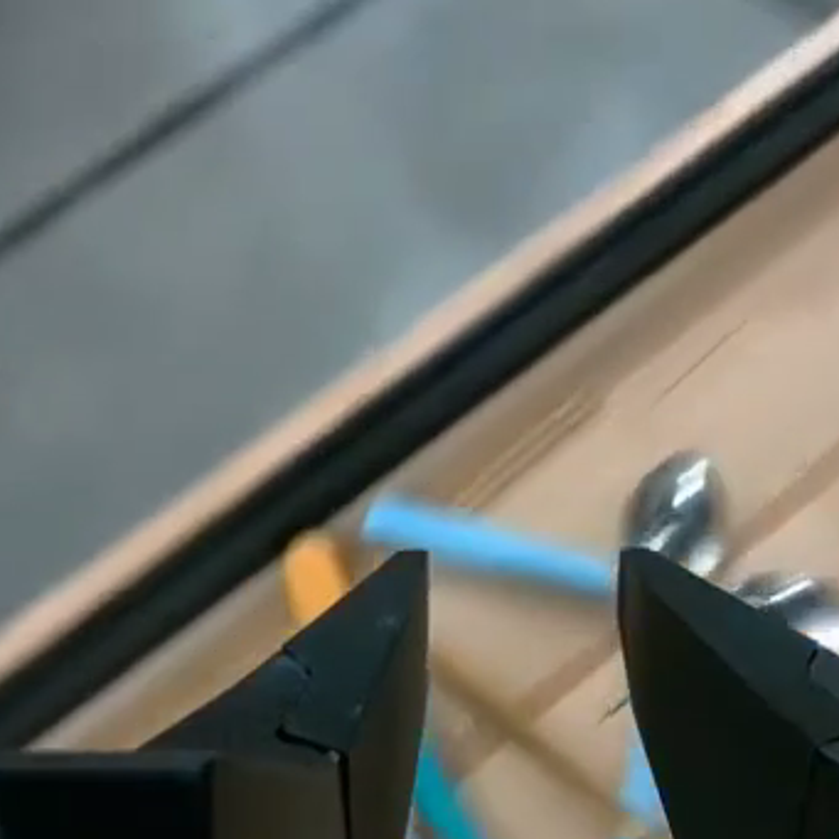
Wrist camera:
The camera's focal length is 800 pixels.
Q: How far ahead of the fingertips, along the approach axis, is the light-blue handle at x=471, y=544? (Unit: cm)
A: 13 cm.
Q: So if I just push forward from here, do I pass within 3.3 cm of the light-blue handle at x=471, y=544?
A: Nope.
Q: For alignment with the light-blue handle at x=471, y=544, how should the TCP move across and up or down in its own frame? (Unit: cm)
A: Left 1 cm; down 6 cm.
